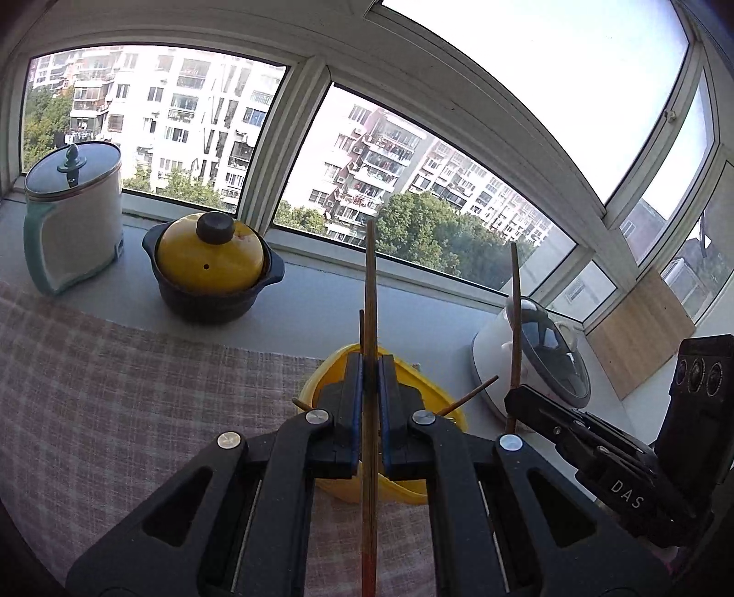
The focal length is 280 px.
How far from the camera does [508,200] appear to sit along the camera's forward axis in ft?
1.864

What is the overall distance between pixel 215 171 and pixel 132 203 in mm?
177

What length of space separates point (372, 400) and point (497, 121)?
0.450 metres

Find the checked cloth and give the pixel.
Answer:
(114, 367)

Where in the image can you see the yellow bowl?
(321, 383)

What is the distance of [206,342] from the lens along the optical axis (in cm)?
31.2

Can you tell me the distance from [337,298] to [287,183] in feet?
0.725

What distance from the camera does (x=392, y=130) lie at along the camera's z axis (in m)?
0.418

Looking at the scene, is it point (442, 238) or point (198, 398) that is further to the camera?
point (442, 238)

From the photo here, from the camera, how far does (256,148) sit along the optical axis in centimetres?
38.7

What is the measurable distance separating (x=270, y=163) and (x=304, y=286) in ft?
0.695

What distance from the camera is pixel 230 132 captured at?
363 millimetres

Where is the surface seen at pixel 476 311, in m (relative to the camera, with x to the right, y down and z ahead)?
(0.287, 0.055, 0.714)

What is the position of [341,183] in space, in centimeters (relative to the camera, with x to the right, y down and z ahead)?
(-4.7, -19.0, 47.7)

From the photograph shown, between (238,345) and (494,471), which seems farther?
(238,345)

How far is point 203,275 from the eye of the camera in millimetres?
275

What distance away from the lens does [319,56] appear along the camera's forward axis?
0.269 meters

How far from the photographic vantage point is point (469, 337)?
609 millimetres

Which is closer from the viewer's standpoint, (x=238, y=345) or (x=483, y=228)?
(x=238, y=345)

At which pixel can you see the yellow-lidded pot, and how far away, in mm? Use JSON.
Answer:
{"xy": [211, 266], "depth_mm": 283}
